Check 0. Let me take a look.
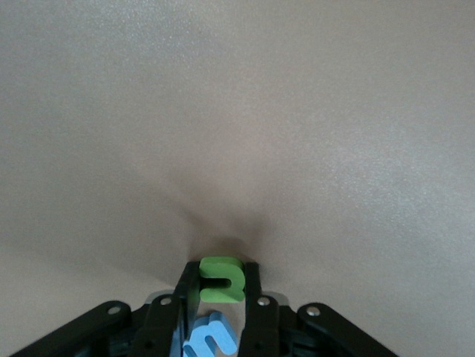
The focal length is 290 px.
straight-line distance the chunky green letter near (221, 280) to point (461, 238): 129 mm
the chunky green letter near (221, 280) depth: 156 mm
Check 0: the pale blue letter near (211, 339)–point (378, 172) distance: 129 mm
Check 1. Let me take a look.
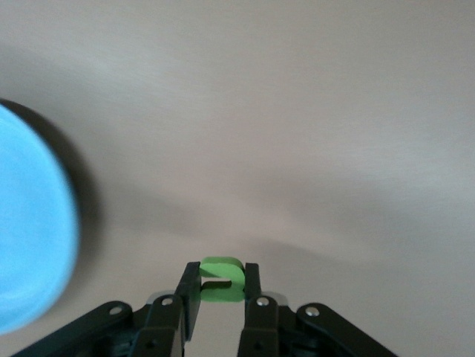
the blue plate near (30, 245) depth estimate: 239 mm
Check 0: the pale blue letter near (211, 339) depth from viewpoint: 164 mm
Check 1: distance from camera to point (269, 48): 214 mm
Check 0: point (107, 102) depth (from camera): 137 mm
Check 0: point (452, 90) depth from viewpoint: 133 mm
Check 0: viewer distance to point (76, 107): 138 mm
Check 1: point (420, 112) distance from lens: 218 mm
